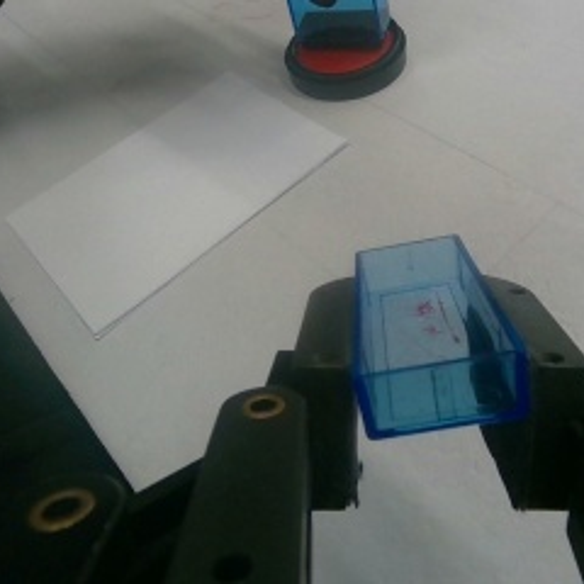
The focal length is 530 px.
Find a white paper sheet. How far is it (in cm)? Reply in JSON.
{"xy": [120, 225], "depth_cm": 25.7}
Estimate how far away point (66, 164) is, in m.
0.289
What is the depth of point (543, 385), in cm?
7.3
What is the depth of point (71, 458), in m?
0.204
